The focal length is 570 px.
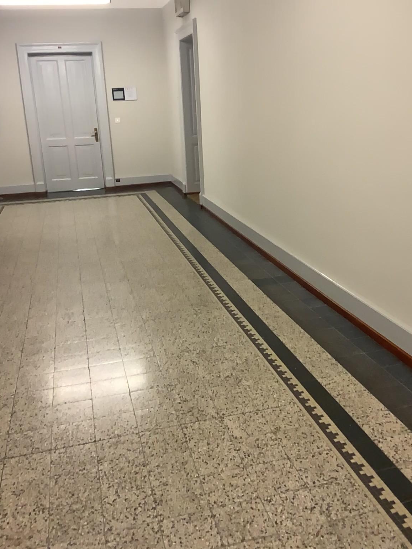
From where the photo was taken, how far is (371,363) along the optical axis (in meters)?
3.24

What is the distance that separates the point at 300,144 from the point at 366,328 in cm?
161

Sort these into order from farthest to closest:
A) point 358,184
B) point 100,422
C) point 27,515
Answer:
point 358,184 → point 100,422 → point 27,515

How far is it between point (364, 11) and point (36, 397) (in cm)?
289

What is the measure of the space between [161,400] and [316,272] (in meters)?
1.91

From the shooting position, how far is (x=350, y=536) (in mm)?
2030

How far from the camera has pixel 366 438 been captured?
8.39ft

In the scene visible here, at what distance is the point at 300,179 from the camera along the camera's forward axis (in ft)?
14.9

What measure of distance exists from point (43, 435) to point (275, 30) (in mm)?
3708

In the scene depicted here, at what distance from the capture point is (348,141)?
12.1ft

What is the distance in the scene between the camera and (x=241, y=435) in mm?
2657

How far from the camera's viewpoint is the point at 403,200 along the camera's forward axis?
123 inches

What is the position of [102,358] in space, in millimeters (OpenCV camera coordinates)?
(-633, 512, 3522)

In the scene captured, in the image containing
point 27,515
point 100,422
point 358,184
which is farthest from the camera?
point 358,184

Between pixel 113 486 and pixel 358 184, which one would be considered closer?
pixel 113 486

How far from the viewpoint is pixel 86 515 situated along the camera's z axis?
221cm

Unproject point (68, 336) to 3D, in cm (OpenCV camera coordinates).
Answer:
(-93, 42, 387)

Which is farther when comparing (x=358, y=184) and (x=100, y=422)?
(x=358, y=184)

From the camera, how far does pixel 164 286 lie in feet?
15.7

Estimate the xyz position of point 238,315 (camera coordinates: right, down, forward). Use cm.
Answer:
(24, 29, 408)

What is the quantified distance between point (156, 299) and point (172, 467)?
7.03ft

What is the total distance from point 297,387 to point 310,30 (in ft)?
8.46
